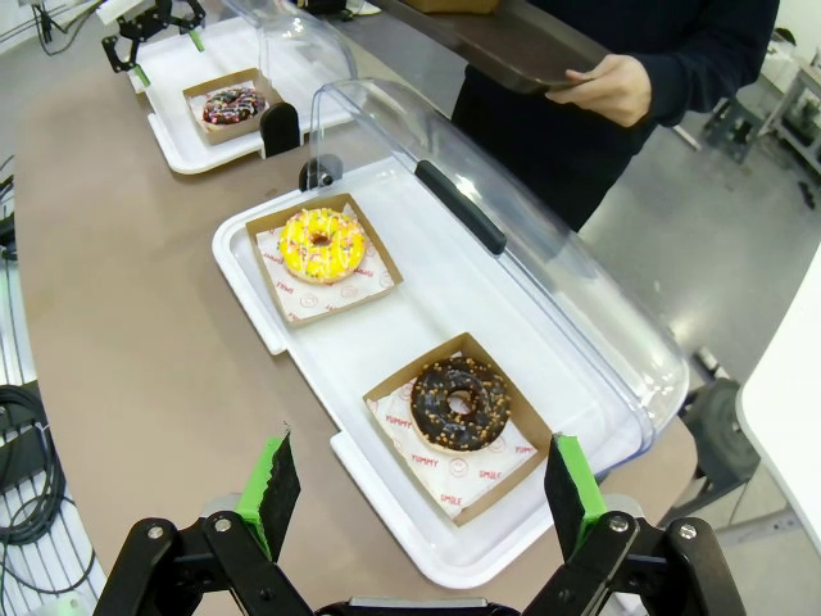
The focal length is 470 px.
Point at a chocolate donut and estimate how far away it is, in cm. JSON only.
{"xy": [466, 377], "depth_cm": 42.7}
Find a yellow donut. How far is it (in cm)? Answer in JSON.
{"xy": [321, 240], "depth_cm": 50.2}
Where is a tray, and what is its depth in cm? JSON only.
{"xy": [468, 294], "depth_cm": 51.8}
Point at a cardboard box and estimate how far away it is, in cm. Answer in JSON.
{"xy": [526, 417], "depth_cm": 43.0}
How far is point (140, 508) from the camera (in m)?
0.352
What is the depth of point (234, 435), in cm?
40.5
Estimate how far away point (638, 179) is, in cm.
226.9
